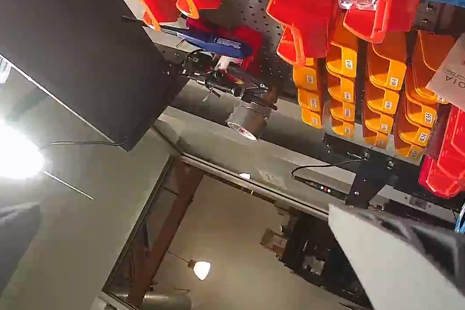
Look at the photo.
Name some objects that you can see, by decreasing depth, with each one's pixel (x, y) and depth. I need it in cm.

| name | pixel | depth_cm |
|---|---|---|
| orange plastic bin | [386, 60] | 69.3 |
| orange plastic bin | [342, 60] | 69.2 |
| orange plastic bin | [430, 50] | 60.7 |

